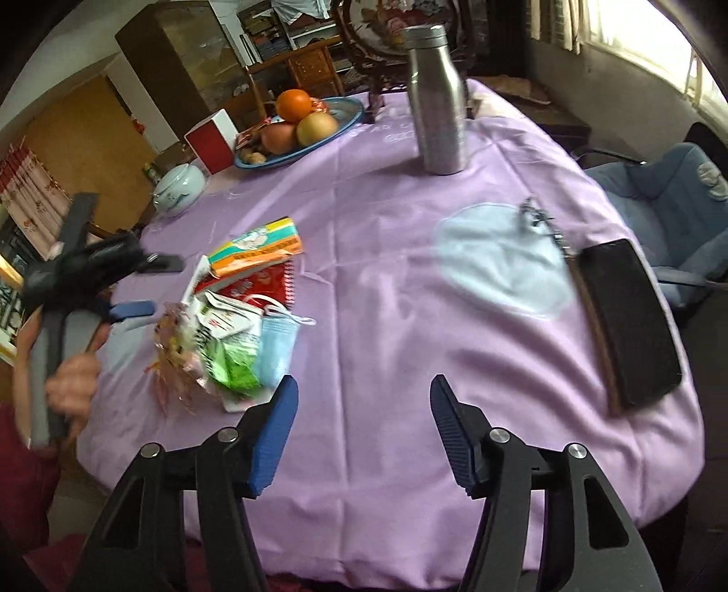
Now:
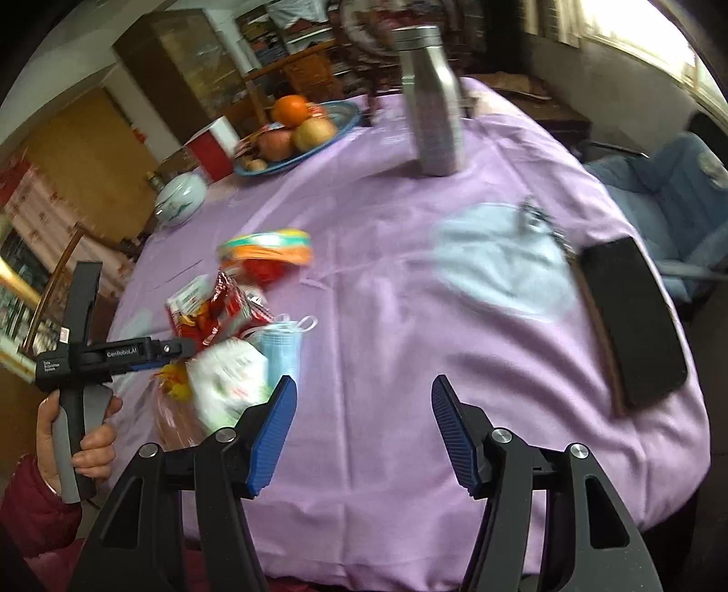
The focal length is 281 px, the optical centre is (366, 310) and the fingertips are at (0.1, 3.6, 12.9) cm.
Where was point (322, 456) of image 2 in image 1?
[320, 451]
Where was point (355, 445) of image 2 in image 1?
[353, 440]
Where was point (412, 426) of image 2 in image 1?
[411, 422]
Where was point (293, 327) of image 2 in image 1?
[293, 320]
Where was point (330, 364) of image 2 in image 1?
[329, 358]
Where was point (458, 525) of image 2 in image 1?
[457, 521]
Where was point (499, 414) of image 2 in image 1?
[498, 411]
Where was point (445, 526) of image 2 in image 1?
[444, 521]
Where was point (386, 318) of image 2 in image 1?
[386, 313]
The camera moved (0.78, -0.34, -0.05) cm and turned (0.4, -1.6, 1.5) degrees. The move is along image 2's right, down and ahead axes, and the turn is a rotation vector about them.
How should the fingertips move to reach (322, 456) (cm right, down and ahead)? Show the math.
Same point in image 1: (320, 451)
Lens distortion: significant, but it mostly cancels in the depth
Corrected for the turn = (320, 451) rotated by (-0.4, 1.6, -1.5) degrees = (332, 454)
Shift in x = 332 - 322 = 10 px
Pixels from centre = 332 - 366 = -34 px
Depth = (focal length × move right - pixels from centre × move ahead) / shift = (281 × 0.78 - (-34) × (-0.05)) / 10 = (219.18 - 1.7) / 10 = 217.48 / 10 = 21.7 cm
Right of the camera ≈ -3.8 cm
Down from the camera ≈ 12.6 cm
Offset = (right, down, depth) - fingertips = (-3.8, 12.6, 21.7) - (0.1, 3.6, 12.9) = (-3.9, 9.0, 8.8) cm
Between the fingers? no
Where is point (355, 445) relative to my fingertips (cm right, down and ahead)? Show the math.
Same point in image 1: (353, 440)
Lens distortion: small
Corrected for the turn = (353, 440) rotated by (-0.4, 1.6, -1.5) degrees = (364, 442)
Shift in x = 364 - 355 = 9 px, too small to triangulate
Depth by eye ≈ 20.8 cm
Right of the camera ≈ -1.0 cm
Down from the camera ≈ 10.8 cm
Offset = (right, down, depth) - fingertips = (-1.0, 10.8, 20.8) - (0.1, 3.6, 12.9) = (-1.1, 7.2, 7.9) cm
Between the fingers? no
